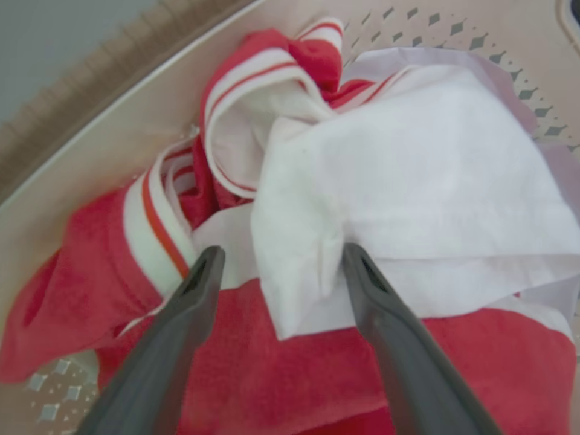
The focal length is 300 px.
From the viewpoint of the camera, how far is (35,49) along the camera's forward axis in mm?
222

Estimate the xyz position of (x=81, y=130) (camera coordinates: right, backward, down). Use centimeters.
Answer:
(-6.8, -9.3, -2.9)

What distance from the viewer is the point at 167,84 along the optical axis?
0.344ft

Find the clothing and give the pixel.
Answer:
[422,182]

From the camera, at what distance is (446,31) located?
167 millimetres

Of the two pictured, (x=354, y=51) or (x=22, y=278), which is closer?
(x=22, y=278)

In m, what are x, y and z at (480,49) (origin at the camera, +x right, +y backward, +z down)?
(0.104, -0.164, -0.092)

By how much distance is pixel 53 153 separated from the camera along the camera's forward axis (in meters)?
0.091

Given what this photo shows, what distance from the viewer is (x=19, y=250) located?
0.100m

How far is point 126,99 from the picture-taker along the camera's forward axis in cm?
9.7

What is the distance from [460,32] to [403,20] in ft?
0.101

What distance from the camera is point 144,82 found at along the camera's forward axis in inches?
3.85

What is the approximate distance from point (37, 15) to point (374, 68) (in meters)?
0.269

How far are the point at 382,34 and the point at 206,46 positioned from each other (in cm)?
11.7

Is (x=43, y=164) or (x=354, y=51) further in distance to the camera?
(x=354, y=51)

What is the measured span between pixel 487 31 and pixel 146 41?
16.6cm

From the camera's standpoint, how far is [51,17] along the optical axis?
0.742ft

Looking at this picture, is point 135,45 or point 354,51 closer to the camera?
point 135,45
